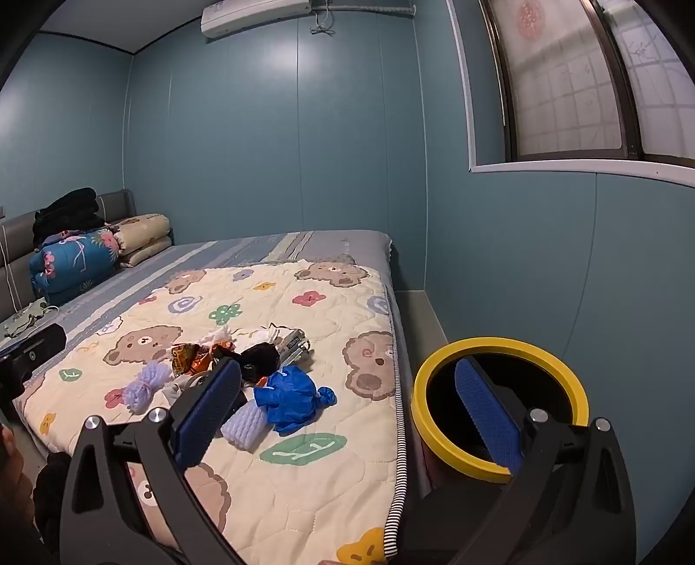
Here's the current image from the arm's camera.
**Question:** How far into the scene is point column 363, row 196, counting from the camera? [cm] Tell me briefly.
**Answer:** The estimated depth of point column 363, row 196 from the camera is 177.3 cm.

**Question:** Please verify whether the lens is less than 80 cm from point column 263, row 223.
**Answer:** No

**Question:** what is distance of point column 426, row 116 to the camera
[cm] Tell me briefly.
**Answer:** Point column 426, row 116 is at a depth of 149.2 cm.

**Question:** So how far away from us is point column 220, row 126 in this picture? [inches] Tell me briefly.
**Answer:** Measured from the camera, point column 220, row 126 is 64.0 in away.

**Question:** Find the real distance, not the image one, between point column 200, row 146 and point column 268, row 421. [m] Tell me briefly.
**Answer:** The real-world distance between point column 200, row 146 and point column 268, row 421 is approximately 2.155 m.

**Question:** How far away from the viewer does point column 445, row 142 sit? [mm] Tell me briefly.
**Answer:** From the lens, point column 445, row 142 is about 1181 mm away.

